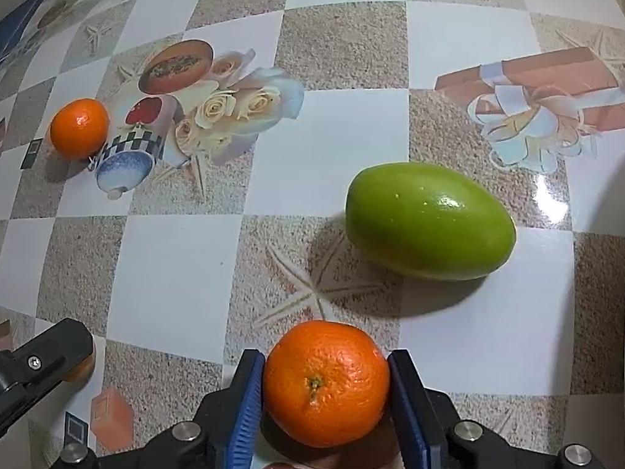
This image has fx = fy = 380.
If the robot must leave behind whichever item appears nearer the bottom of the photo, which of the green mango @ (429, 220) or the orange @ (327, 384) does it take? The green mango
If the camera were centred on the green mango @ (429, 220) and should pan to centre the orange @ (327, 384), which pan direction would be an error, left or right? Right
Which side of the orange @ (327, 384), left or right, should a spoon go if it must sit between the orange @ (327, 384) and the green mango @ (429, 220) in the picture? Right
